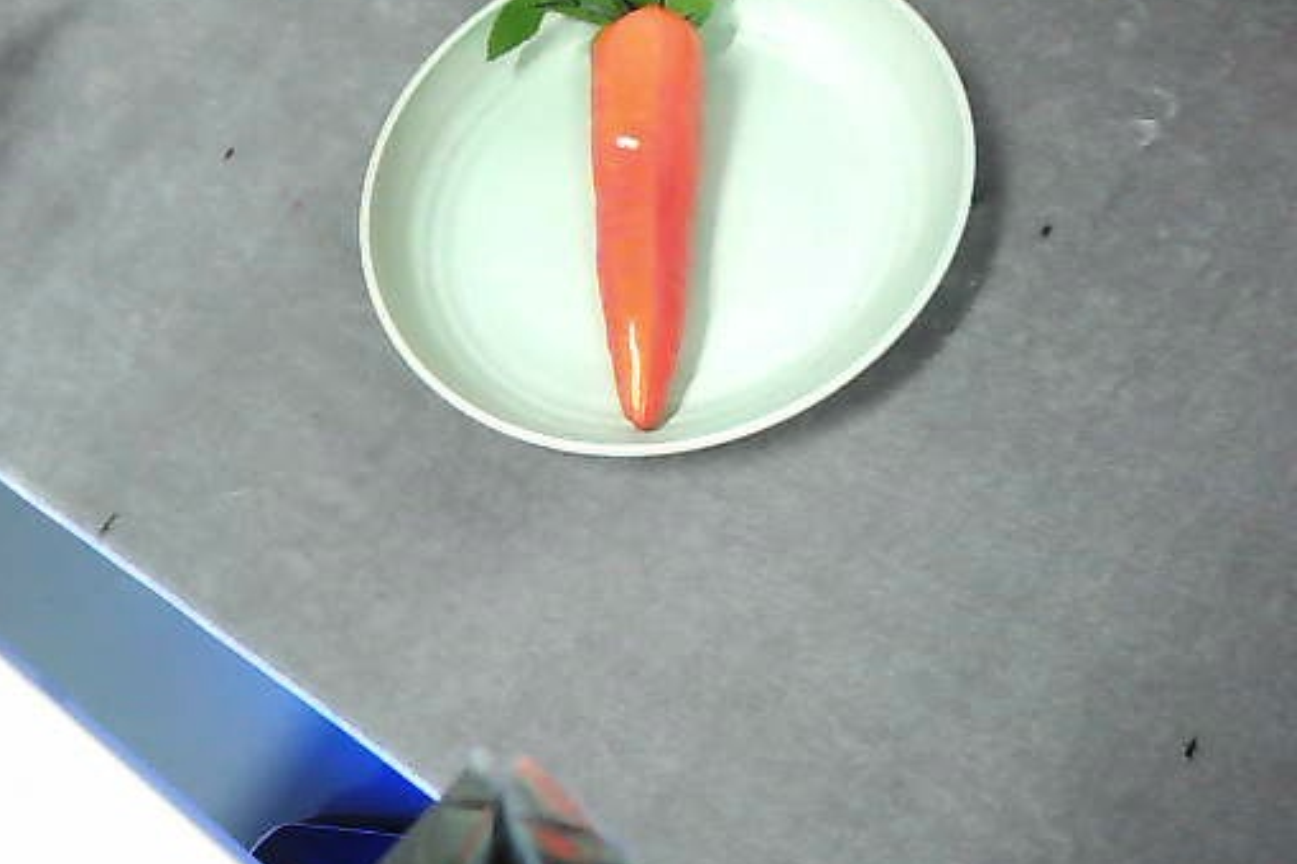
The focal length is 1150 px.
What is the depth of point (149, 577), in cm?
40.1
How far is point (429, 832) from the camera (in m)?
0.110
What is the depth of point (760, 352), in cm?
37.0
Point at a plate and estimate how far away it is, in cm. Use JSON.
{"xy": [814, 243], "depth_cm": 37.8}
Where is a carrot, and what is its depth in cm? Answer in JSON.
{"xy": [648, 202], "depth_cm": 36.4}
